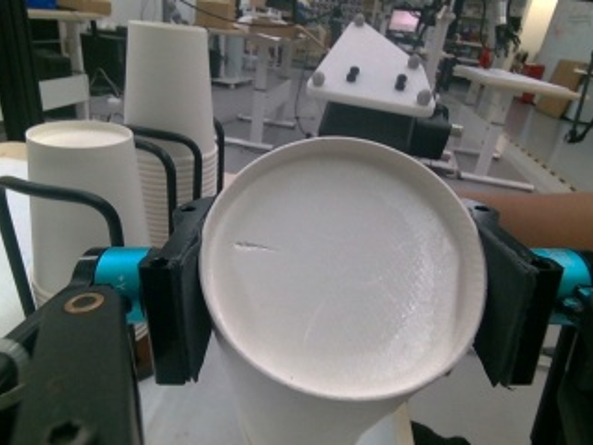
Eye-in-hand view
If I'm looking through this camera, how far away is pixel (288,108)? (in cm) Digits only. 360
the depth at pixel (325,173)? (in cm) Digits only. 10
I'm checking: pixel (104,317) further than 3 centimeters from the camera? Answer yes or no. Yes
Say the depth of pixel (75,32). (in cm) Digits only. 237
